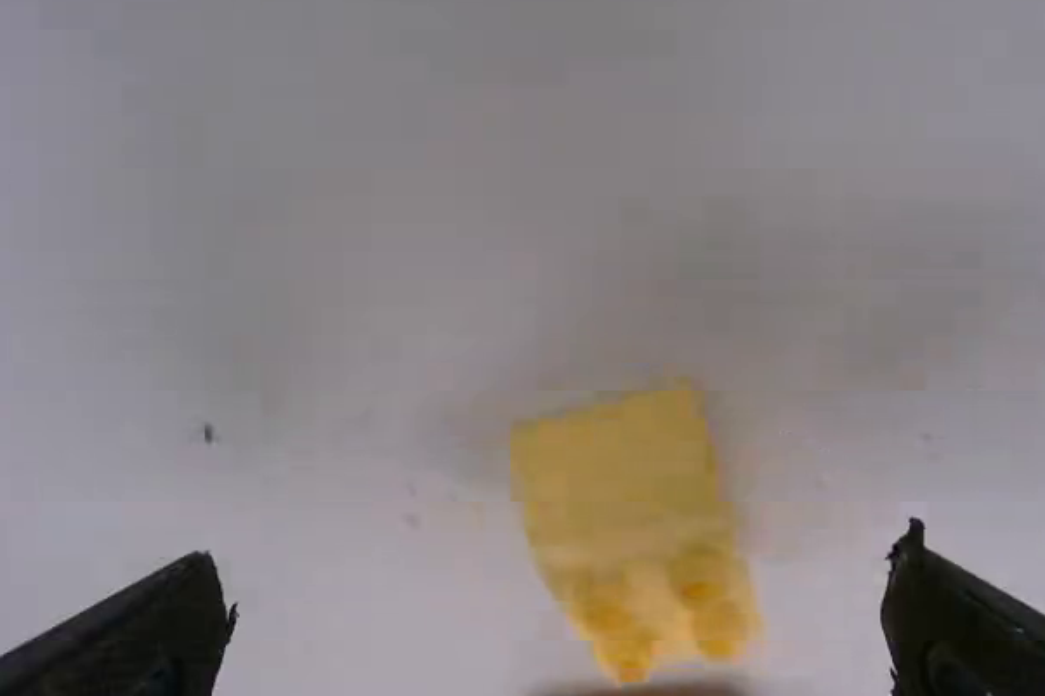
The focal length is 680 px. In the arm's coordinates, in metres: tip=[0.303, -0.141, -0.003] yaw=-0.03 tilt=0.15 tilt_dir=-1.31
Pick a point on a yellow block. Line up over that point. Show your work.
Yellow block: at (634, 519)
Where the gripper would land: (551, 492)
Error right in the image ~ 0.013 m
Error up in the image ~ -0.003 m
Image right, in the arm's axes = (cos(yaw), sin(yaw)) = (cos(-0.03), sin(-0.03)) = (1.000, -0.030)
Image up, in the arm's axes = (-sin(yaw), cos(yaw)) = (0.030, 1.000)
Move = error right * image right + error up * image up = 0.013 * (1.000, -0.030) + (-0.003) * (0.030, 1.000) = (0.013, -0.003) m
Target = tip + move = (0.303, -0.141) + (0.013, -0.003) = (0.316, -0.144) m
Length of the move = sqrt(0.013**2 + (-0.003)**2) = 0.013 m
Already lined up (within 0.02 m)? 0.013 < 0.02, so yes
